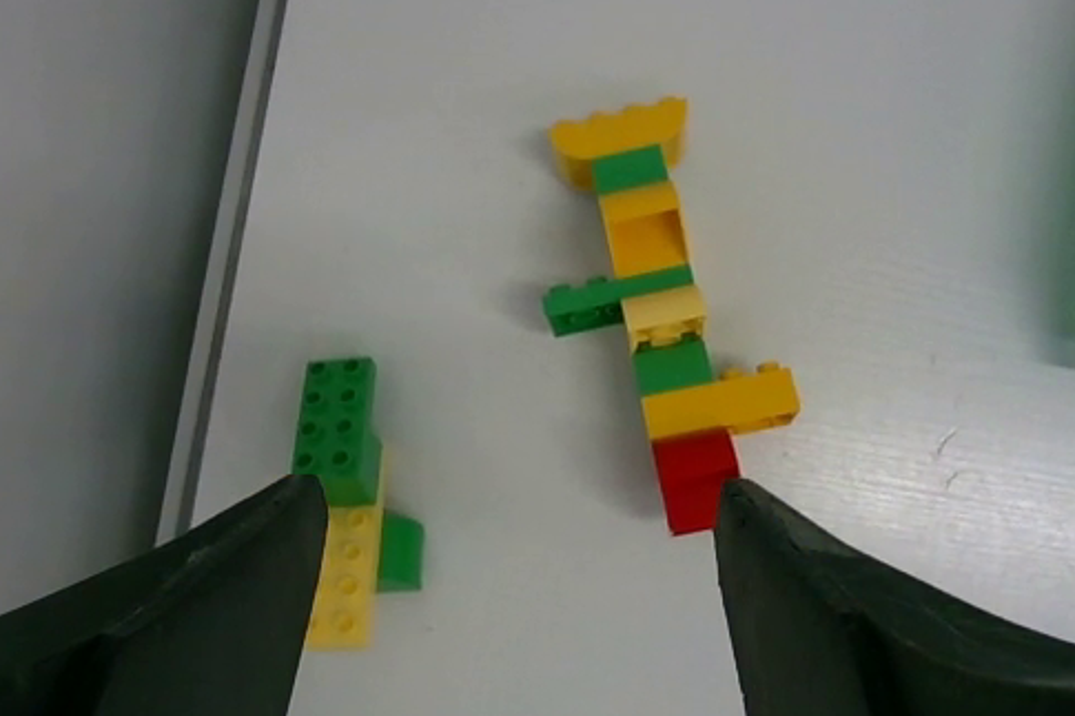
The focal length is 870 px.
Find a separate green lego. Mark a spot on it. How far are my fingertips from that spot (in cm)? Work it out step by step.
Where the fingertips would meet: pixel (514, 492), depth ≈ 14.9 cm
Separate green lego: pixel (338, 446), depth ≈ 37.9 cm
Ahead = object depth − fingertip depth = 37.9 − 14.9 = 23.0 cm
Right of the fingertips ≈ -8.6 cm
Down from the fingertips ≈ 0.5 cm
Distance = √(ahead² + right² + down²) = √(23.0² + (-8.6)² + 0.5²) = 24.6 cm
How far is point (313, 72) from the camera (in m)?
0.427
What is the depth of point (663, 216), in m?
0.355
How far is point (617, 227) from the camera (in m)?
0.356
